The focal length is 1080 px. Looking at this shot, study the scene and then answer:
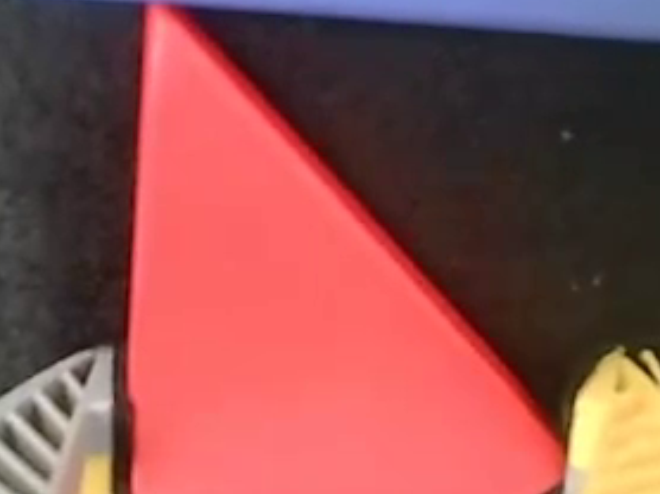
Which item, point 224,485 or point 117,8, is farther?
point 224,485

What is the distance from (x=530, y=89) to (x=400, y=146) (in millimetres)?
13

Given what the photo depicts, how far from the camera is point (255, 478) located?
0.382ft

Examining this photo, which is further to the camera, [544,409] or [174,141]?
[544,409]

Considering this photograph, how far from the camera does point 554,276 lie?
0.11 metres

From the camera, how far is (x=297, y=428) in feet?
0.37

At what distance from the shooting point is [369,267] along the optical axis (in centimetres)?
10.8

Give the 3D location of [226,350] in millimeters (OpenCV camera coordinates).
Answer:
(-10, 11, 110)

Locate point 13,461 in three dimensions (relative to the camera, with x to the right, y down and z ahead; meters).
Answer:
(-0.030, 0.020, 0.099)

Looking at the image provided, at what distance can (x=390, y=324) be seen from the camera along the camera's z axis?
0.363ft

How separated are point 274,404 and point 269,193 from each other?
0.02 metres

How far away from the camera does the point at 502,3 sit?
94mm

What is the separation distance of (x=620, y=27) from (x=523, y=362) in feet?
0.13

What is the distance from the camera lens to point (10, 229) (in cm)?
10.2

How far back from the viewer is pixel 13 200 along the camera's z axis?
3.95 inches
